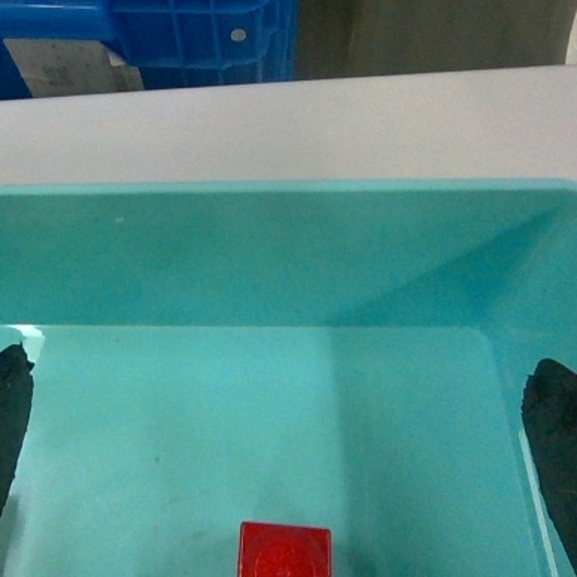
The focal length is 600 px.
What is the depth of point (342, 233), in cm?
21.3
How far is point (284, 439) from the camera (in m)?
0.25
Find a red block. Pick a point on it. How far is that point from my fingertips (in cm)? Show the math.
Where the fingertips would meet: at (274, 370), depth ~ 10.1 cm
Red block: at (285, 550), depth ~ 18.0 cm
Forward = object depth - fingertip depth = 18.0 - 10.1 = 7.9 cm
Right of the fingertips ~ 1.1 cm
Down from the fingertips ~ 7.2 cm
Distance = sqrt(forward**2 + right**2 + down**2) = sqrt(7.9**2 + 1.1**2 + 7.2**2) = 10.7 cm
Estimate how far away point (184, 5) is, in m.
0.38
